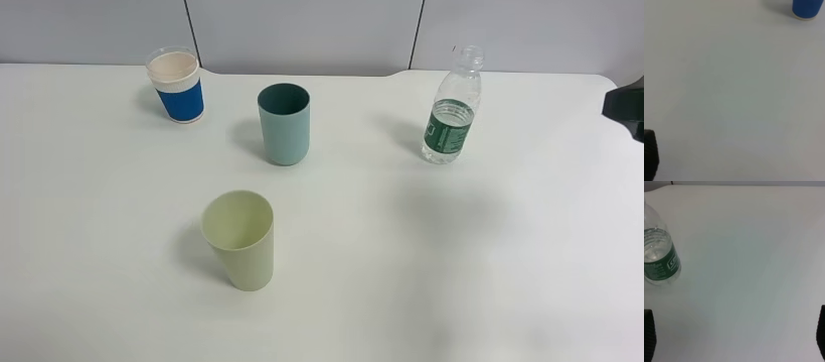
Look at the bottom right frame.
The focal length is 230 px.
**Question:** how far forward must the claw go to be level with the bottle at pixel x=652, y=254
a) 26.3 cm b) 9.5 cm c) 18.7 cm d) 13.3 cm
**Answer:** c

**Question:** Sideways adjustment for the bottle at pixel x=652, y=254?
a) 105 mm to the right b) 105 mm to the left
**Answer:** b

